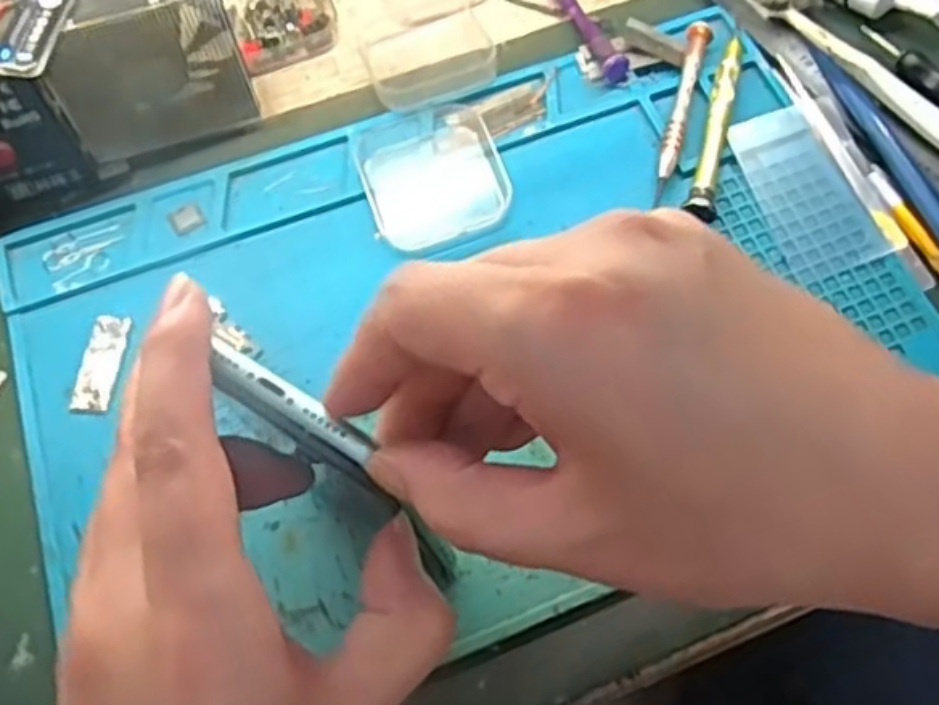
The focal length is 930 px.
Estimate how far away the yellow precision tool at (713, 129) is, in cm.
44.3
